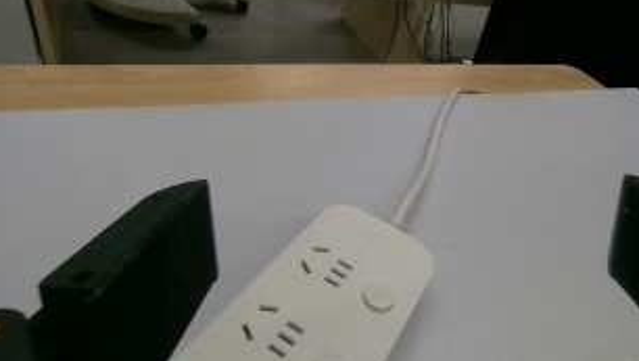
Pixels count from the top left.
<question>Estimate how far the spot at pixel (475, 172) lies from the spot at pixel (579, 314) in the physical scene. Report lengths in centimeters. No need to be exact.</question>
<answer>13 cm</answer>
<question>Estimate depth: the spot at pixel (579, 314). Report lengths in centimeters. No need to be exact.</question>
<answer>26 cm</answer>
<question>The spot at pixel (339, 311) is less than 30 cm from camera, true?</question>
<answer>Yes</answer>
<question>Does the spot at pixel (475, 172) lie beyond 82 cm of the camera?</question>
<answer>No</answer>
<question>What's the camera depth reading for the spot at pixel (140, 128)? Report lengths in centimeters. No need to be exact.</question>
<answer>32 cm</answer>
